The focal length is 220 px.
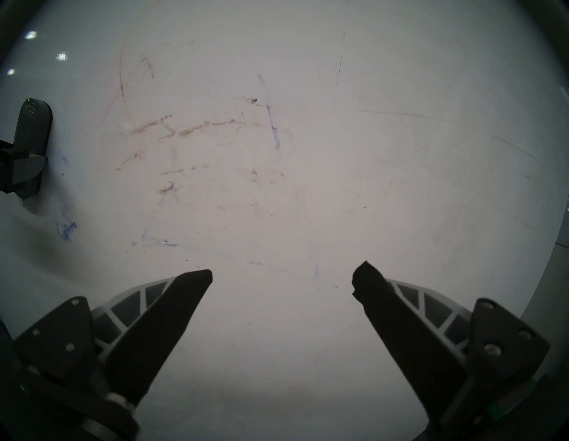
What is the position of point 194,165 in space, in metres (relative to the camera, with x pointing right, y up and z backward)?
(-0.087, 0.052, -0.212)

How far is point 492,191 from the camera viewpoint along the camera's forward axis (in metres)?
0.226

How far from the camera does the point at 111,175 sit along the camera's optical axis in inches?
8.36

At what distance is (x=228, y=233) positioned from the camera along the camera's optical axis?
0.771 feet

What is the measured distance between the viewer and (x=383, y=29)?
0.572ft

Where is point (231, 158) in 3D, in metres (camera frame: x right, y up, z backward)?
(-0.050, 0.058, -0.211)

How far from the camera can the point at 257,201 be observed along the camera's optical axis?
225 mm

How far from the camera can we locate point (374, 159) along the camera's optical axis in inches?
8.41

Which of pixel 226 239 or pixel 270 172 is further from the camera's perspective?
pixel 226 239

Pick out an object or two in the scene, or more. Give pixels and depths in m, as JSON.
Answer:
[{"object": "whiteboard", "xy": [400, 184], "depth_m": 0.222}]

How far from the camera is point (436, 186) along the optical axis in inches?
8.78

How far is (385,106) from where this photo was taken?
0.198m

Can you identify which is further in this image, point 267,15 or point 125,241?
point 125,241

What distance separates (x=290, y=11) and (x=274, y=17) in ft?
0.052

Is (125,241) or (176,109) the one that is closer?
(176,109)

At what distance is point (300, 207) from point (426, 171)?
0.142 meters

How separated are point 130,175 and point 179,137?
0.070 meters
